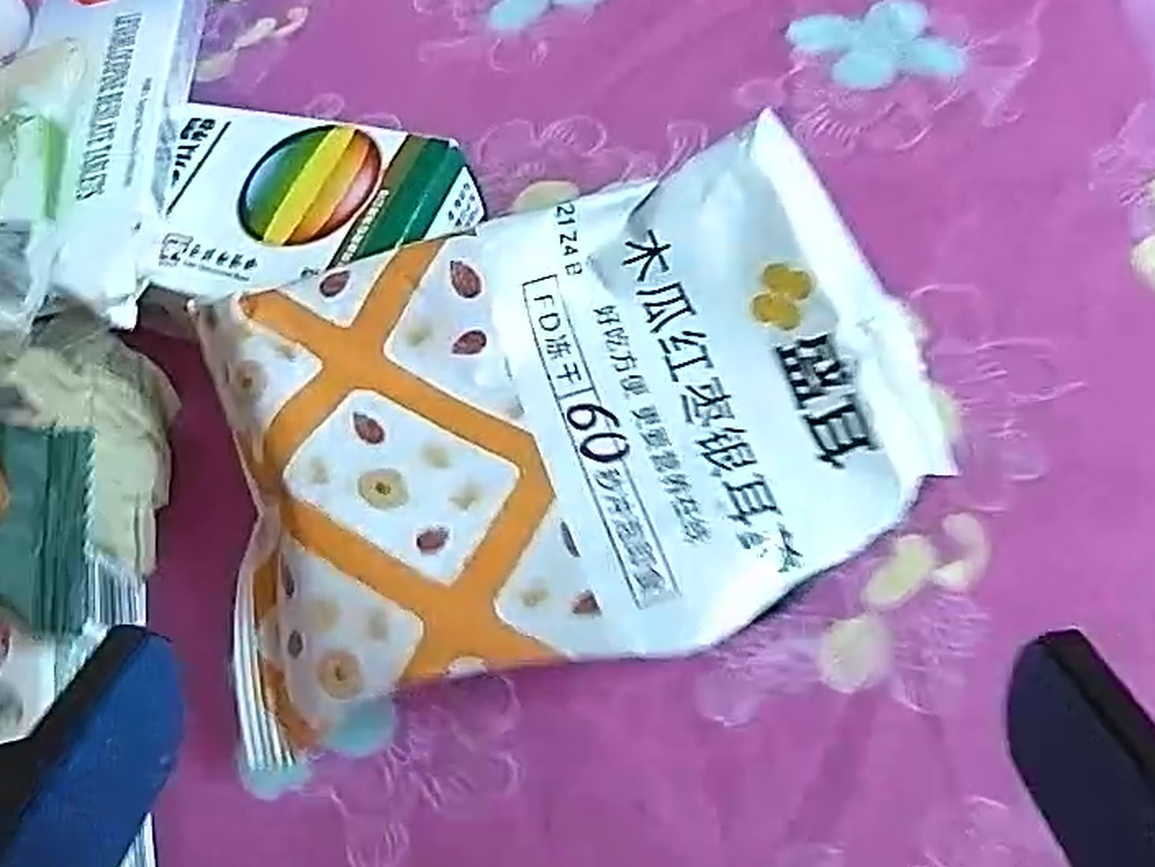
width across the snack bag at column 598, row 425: 7.8 cm
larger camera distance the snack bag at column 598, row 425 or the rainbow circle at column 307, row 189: the rainbow circle
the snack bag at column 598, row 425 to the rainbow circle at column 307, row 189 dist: 8.4 cm
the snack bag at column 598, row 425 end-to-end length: 12.5 cm
